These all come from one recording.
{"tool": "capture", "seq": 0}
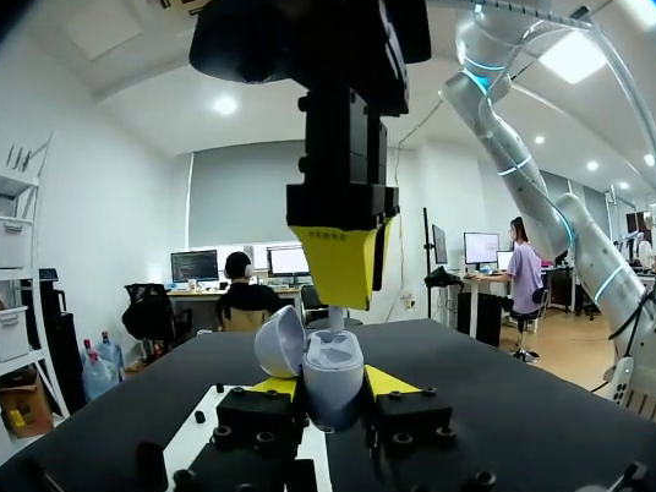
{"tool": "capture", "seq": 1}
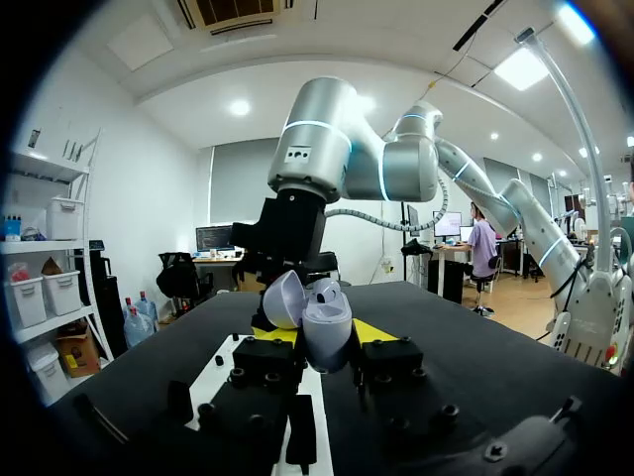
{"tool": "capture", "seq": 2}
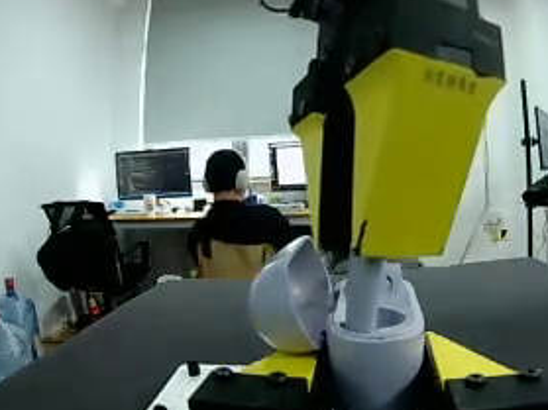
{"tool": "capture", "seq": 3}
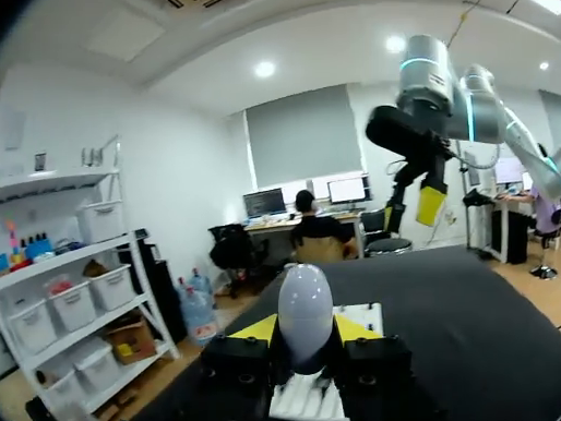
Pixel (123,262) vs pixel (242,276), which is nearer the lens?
pixel (123,262)
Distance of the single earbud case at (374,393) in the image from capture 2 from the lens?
approx. 0.08 metres
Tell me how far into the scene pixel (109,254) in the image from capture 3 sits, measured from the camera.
approx. 1.48 metres
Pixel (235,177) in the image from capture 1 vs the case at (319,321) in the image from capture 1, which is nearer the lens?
the case at (319,321) in the image from capture 1
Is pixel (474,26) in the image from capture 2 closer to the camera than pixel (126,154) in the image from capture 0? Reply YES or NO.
YES
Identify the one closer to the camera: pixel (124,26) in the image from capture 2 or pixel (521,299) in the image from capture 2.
pixel (521,299) in the image from capture 2
